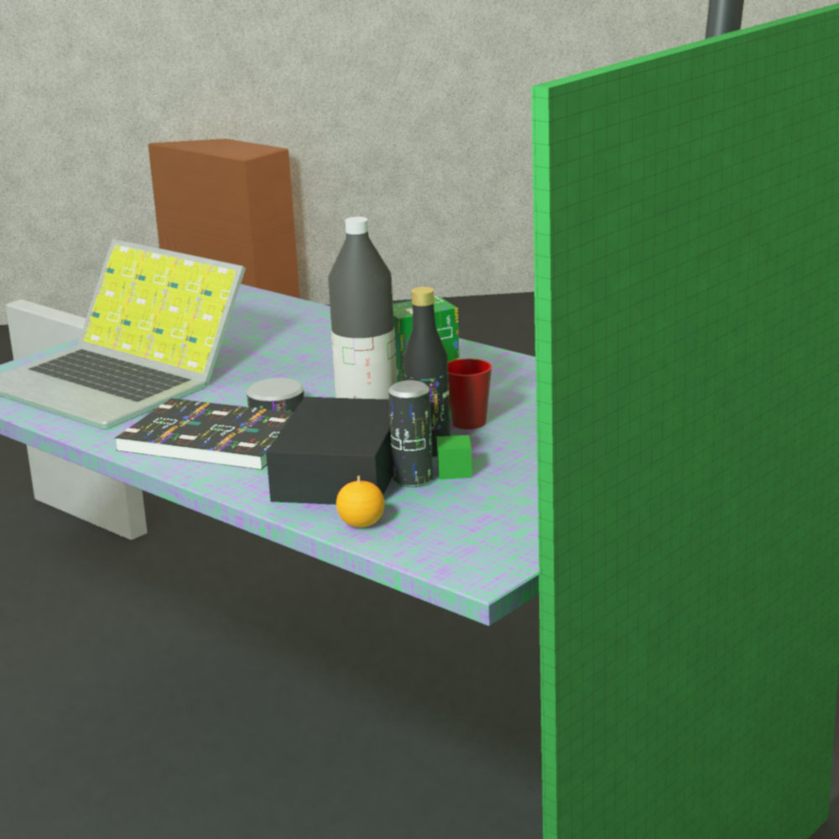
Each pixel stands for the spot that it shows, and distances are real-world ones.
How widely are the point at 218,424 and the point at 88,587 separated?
43.44 inches

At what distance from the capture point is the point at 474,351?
2.527m

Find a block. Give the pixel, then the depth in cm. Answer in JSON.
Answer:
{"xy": [454, 457], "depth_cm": 205.9}

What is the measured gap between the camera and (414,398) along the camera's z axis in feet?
6.560

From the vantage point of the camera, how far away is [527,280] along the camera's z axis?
4.890m

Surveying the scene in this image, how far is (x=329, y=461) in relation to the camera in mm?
1989

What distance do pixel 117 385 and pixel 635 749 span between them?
101.0cm

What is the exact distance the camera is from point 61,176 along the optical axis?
4666 mm

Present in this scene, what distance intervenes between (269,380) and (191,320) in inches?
8.10

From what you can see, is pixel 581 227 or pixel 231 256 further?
pixel 231 256

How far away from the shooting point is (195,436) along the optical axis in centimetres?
219.3

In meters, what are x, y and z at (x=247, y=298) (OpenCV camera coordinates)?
(-0.315, -0.221, 2.841)

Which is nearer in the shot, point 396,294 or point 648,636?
point 648,636

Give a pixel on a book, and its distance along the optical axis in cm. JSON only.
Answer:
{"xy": [205, 433], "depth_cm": 220.2}

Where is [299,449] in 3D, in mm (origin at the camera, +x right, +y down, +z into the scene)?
(-155, 38, 2004)

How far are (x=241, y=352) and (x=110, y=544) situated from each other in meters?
0.977

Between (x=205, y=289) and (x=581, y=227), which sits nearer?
(x=581, y=227)

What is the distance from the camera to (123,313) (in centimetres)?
255.6

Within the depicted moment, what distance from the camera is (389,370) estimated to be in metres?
2.177
